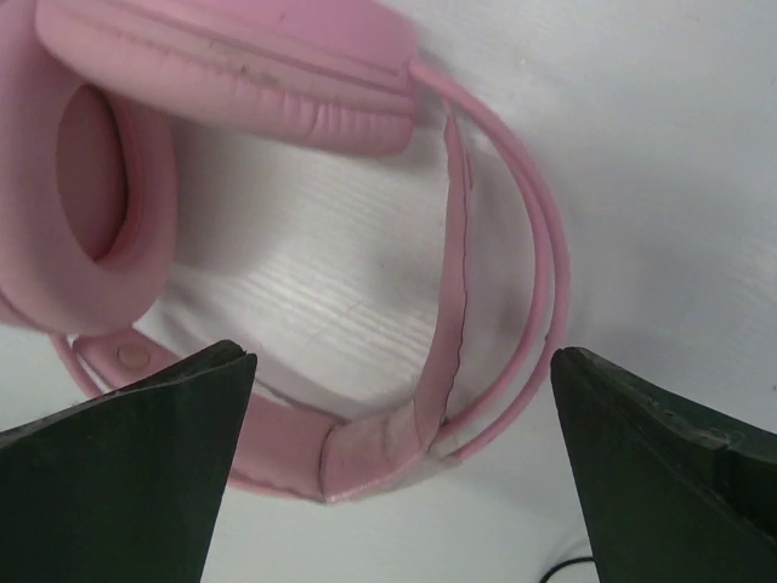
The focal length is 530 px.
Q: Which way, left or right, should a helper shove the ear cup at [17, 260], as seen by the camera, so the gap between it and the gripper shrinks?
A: right
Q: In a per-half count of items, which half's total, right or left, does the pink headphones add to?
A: left
